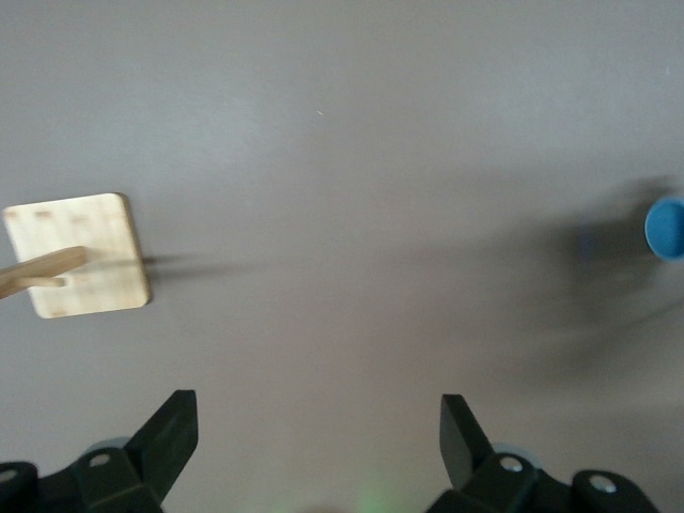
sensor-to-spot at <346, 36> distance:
20 inches.
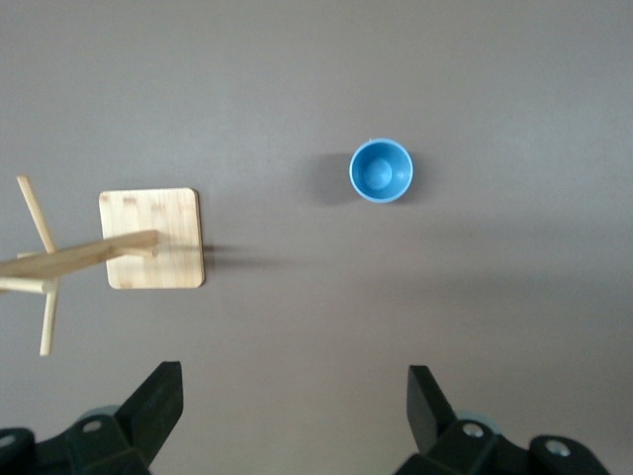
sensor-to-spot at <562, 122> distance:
22 inches.
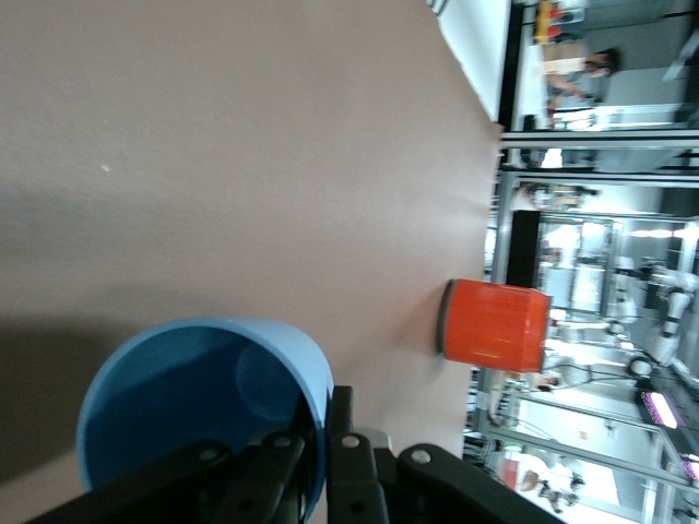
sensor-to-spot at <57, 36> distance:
7 inches.
